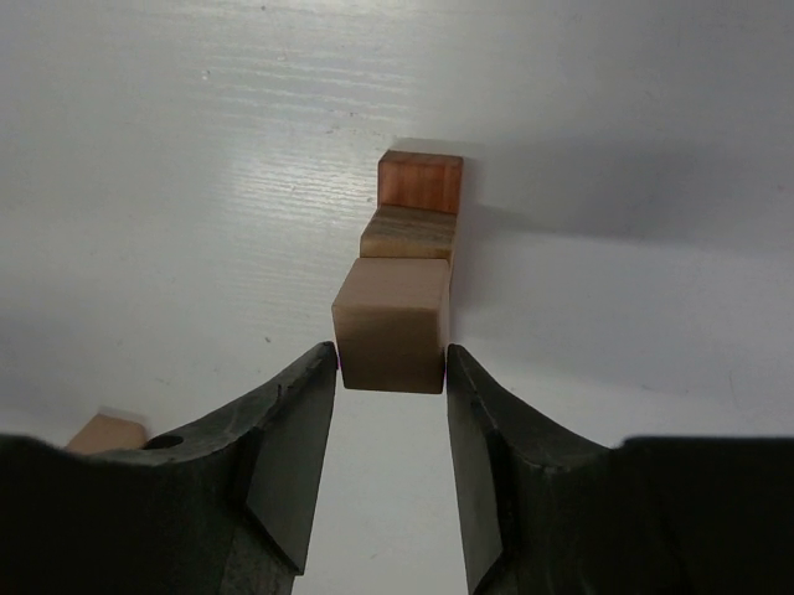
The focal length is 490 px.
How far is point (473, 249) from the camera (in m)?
0.198
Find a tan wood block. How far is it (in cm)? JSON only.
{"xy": [390, 309], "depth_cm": 13.2}
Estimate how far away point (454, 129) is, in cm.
17.5
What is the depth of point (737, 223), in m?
0.176
